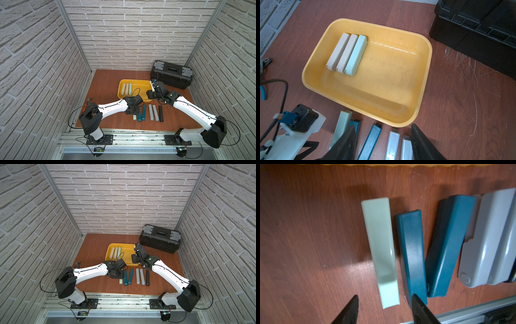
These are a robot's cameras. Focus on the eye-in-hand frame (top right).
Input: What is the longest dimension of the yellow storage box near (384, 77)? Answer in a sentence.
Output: I make the yellow storage box near (384, 77) about 35.5 cm.
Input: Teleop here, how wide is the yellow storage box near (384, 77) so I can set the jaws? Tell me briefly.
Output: The yellow storage box near (384, 77): about 25.4 cm.
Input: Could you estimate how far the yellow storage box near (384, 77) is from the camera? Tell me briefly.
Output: Approximately 31.1 cm.
